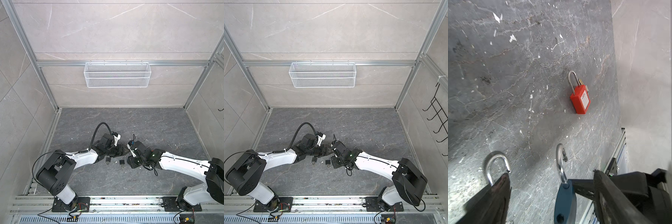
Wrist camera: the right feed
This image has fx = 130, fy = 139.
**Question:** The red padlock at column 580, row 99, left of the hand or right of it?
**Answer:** right

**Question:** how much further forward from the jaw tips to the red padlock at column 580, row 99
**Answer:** ~17.1 cm

